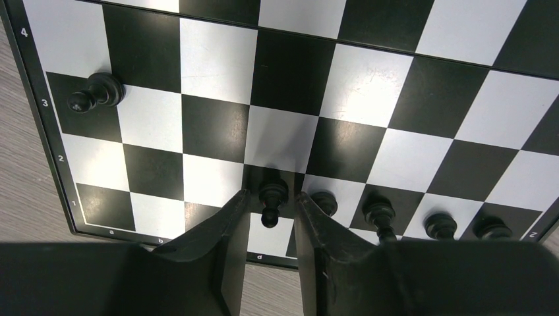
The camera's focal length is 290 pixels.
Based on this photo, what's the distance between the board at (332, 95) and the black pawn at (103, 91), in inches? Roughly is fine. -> 4 in
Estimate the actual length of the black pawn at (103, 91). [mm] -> 22 mm
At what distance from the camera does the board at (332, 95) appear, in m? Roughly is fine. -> 0.12 m
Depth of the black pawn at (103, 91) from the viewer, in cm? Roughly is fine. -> 12 cm
